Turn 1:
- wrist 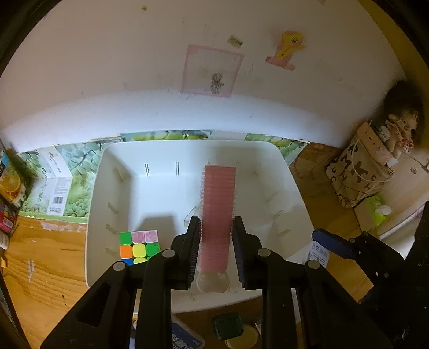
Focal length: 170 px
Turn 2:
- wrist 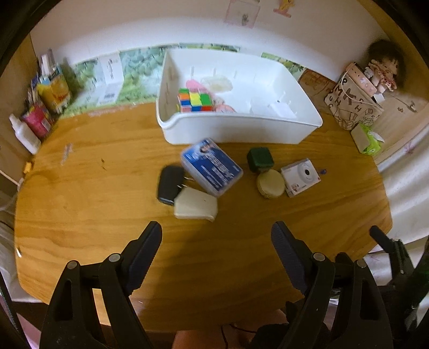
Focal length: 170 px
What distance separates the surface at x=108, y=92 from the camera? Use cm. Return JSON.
{"answer_cm": 31.7}
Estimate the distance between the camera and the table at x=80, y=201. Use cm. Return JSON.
{"answer_cm": 21.2}
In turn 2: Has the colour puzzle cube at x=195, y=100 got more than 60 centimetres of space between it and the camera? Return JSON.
{"answer": false}
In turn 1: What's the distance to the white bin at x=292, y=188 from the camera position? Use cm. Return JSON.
{"answer_cm": 25.3}
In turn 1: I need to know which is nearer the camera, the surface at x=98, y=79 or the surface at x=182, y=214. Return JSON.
{"answer": "surface at x=98, y=79"}
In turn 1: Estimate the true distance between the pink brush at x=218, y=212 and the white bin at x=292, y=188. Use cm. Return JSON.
{"answer_cm": 19.3}
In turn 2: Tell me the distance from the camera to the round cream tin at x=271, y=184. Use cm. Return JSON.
{"answer_cm": 26.6}
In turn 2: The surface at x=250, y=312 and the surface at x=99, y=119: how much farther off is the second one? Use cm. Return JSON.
{"answer_cm": 9.3}
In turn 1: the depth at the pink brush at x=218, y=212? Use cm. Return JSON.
{"answer_cm": 10.8}
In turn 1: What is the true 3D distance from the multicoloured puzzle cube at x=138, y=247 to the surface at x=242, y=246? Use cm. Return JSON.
{"answer_cm": 15.6}
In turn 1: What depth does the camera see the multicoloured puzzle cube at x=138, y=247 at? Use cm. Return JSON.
{"answer_cm": 18.0}
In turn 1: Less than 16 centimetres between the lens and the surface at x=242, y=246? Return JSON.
{"answer": true}
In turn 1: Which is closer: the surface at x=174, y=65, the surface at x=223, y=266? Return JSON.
{"answer": "surface at x=223, y=266"}
